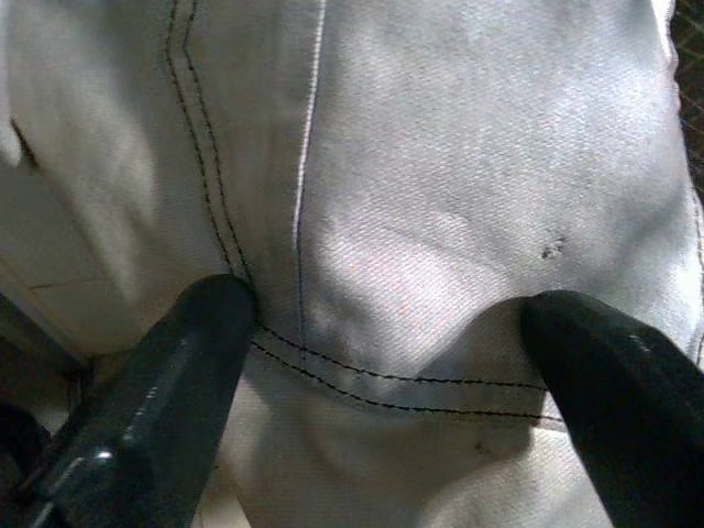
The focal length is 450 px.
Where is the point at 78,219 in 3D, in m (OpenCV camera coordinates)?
(-0.068, -0.011, 0.111)

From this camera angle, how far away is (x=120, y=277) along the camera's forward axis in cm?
11.2

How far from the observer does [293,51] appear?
0.077 m

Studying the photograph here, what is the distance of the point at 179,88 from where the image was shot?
3.67 inches

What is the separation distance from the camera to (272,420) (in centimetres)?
10.6

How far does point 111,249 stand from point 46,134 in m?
0.031

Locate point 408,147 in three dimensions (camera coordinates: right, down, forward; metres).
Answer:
(0.010, -0.021, 0.083)

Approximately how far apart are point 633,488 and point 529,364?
0.114ft

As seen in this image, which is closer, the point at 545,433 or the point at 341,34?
the point at 341,34

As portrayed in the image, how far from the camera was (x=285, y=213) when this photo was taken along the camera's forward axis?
0.087m

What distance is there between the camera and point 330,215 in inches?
3.35

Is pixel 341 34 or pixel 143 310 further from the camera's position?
pixel 143 310

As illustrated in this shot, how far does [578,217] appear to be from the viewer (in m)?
0.094

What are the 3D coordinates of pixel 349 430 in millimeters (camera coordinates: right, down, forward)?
(-1, 37, 100)

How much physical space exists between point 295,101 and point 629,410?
0.243 ft

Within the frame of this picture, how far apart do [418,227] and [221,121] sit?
0.148ft

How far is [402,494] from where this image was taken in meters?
0.103

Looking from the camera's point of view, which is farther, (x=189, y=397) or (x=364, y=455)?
(x=364, y=455)

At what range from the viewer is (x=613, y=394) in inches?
2.82

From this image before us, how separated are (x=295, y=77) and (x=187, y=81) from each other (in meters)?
0.028

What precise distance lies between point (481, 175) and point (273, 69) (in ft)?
0.143
